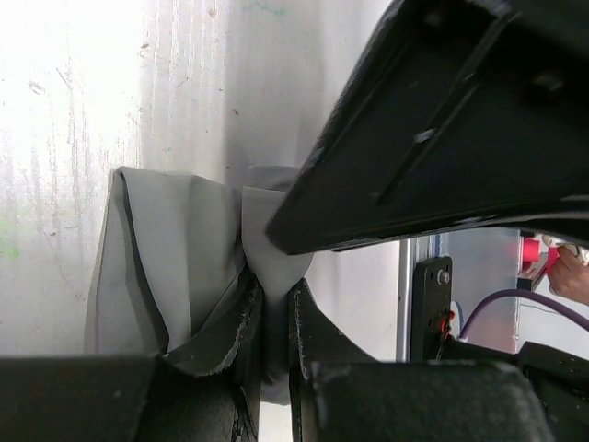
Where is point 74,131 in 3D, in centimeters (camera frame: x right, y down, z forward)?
(-6.3, -2.6, 9.8)

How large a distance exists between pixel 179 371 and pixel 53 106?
0.09 m

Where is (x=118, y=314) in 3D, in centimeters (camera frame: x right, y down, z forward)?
(-5.7, 2.8, 11.1)

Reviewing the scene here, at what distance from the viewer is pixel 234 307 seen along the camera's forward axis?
10.7cm

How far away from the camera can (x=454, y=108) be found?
0.09 metres

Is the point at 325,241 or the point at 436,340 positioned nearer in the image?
the point at 325,241

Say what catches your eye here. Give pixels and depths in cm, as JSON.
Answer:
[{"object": "underwear", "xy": [166, 241], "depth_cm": 11.4}]

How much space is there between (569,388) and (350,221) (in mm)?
217

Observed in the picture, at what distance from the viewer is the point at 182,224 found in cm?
11.9

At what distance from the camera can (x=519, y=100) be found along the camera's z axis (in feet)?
0.27

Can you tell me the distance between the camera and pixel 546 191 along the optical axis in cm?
7.8

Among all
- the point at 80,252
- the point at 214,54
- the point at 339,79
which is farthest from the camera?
the point at 339,79

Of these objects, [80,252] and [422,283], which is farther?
[422,283]

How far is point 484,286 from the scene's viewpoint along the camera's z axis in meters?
0.48

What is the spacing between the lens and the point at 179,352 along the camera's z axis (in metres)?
0.07

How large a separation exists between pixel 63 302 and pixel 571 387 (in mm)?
271

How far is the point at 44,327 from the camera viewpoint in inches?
3.77

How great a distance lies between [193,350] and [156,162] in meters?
0.07
